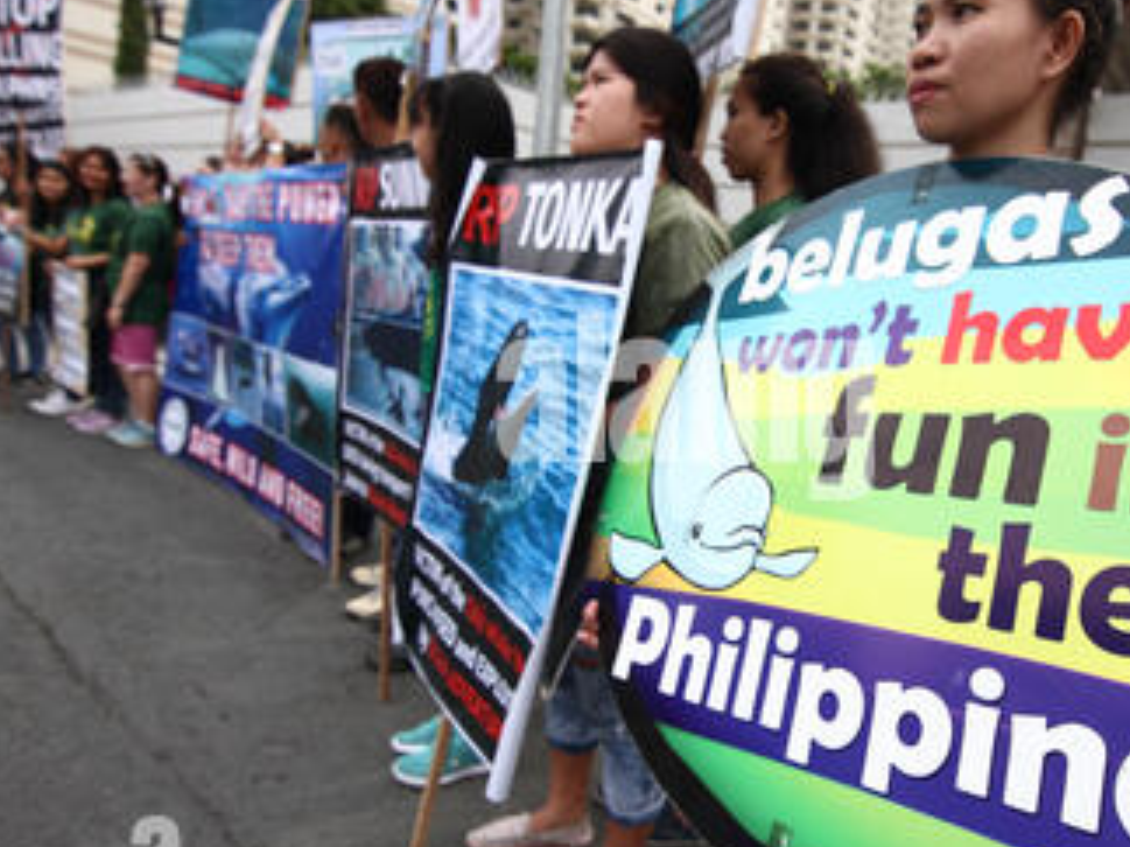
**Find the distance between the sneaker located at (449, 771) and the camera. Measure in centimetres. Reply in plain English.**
202 cm or so.

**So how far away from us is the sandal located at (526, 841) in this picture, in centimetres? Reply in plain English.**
About 182 cm from the camera.

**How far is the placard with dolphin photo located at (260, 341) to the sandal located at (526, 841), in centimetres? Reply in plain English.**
Around 183 cm, point to point.

